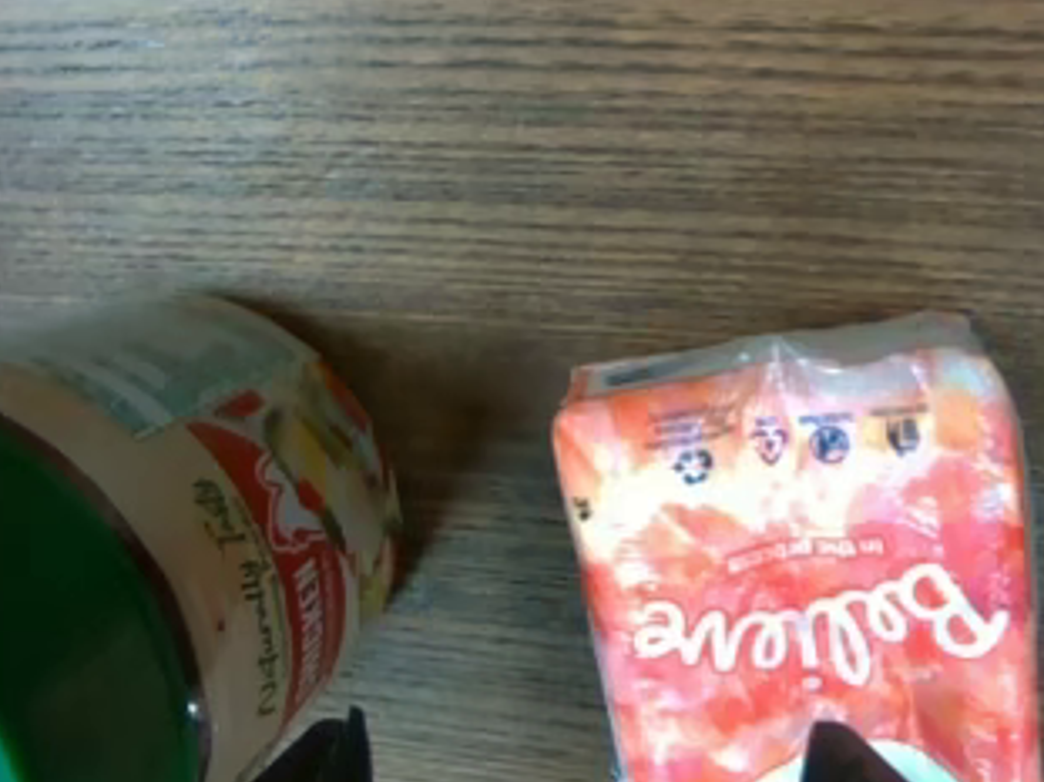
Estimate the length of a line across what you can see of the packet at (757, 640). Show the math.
Physical size ≈ 5.2 cm
Edge pixels: (600, 663), (1032, 600)
Apparent size = √((1032 − 600)² + (663 − 600)²) = 437 px
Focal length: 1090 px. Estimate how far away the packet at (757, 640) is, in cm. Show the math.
Distance = focal length × physical size / apparent size = 1090 × 5.2 / 437 = 13.0 cm
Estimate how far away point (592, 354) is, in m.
0.16
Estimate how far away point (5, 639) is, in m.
0.09
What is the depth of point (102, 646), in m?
0.10
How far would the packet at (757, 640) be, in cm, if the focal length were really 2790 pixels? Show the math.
Distance = focal length × physical size / apparent size = 2790 × 5.2 / 437 = 33.2 cm
